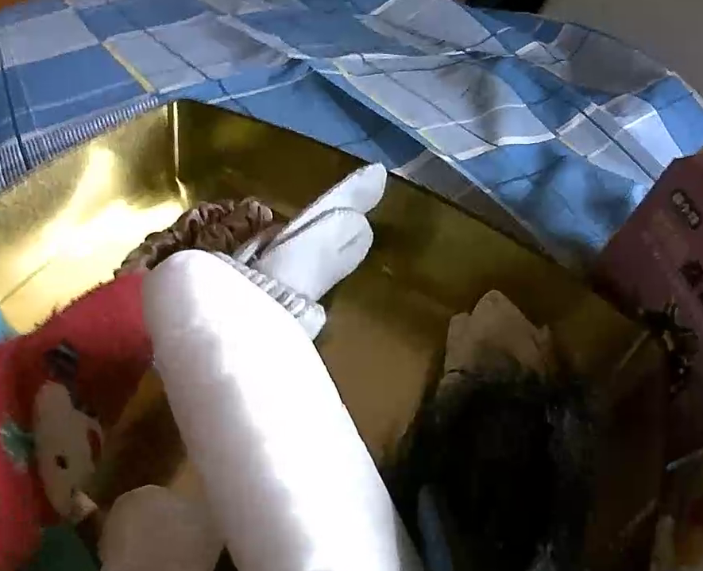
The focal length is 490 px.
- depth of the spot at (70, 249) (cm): 22.0
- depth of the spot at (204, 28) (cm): 45.6
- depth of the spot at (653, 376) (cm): 17.3
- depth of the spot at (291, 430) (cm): 7.6
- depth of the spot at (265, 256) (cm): 17.4
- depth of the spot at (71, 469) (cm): 10.2
